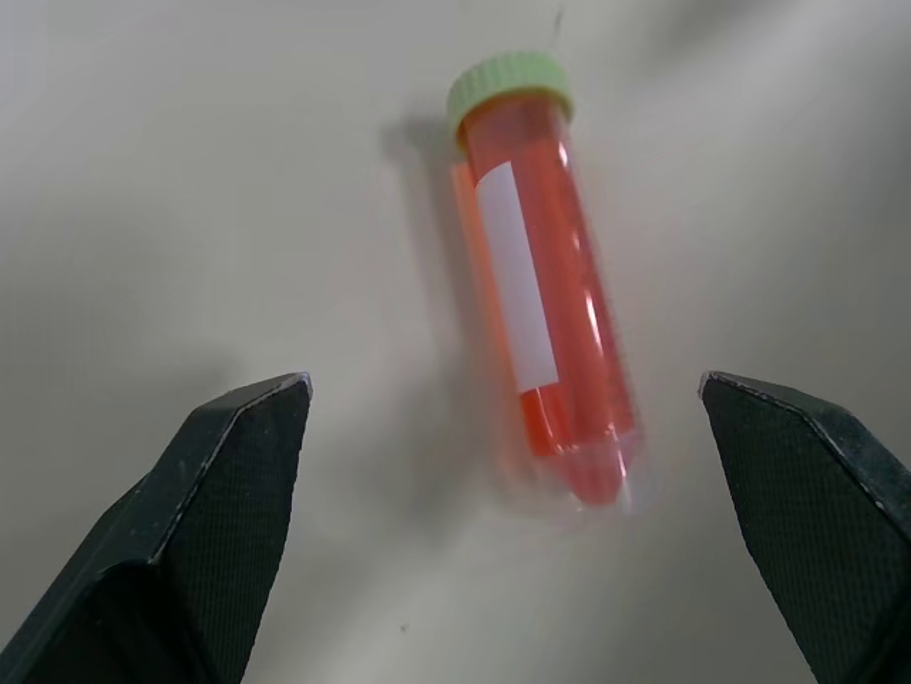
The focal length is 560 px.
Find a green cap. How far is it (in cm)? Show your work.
Position in the image: (510, 71)
Endpoints: (447, 100), (567, 80)
Apparent size = √((567 − 447)² + (100 − 80)²) = 122 px
Actual size ≈ 3.2 cm
Distance from the camera = focal length × actual size / apparent size = 560 × 3.2 / 122 = 14.7 cm
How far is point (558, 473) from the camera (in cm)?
13.0
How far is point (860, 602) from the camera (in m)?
0.06
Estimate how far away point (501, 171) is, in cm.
13.8
